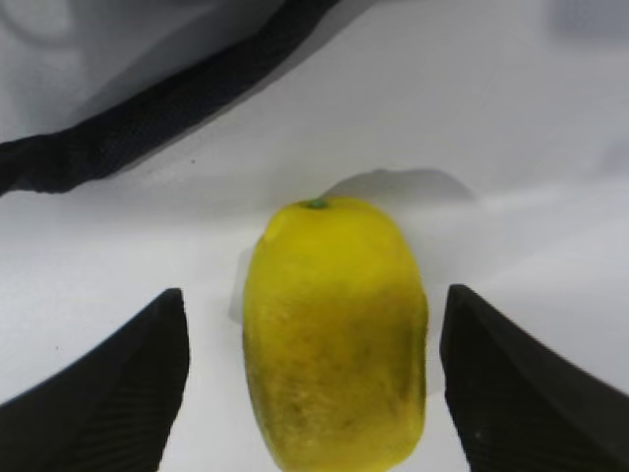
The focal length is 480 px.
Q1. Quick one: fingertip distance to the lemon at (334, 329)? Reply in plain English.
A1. The distance separating the lemon at (334, 329) from the fingertips is 1.0 cm.

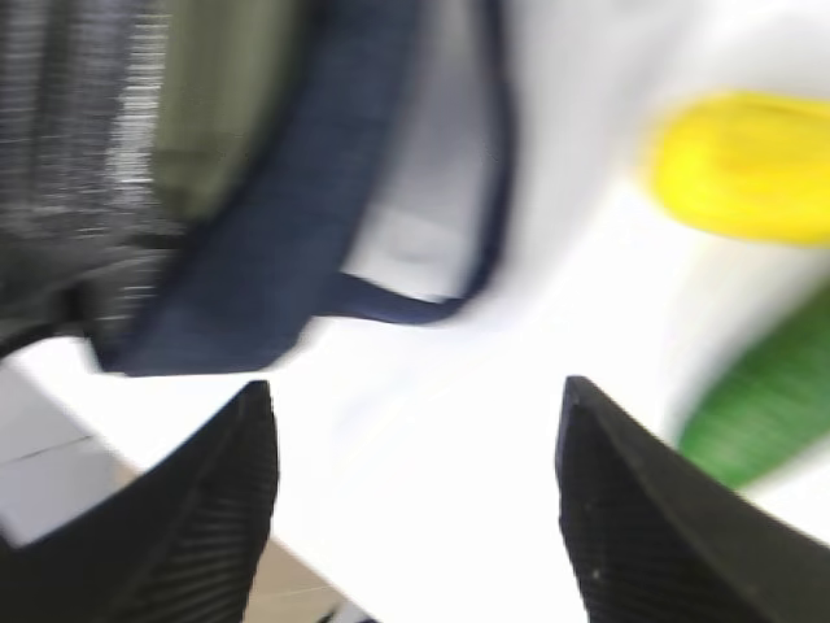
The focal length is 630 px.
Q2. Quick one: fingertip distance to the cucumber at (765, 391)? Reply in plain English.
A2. The distance separating the cucumber at (765, 391) from the fingertips is 15.4 cm.

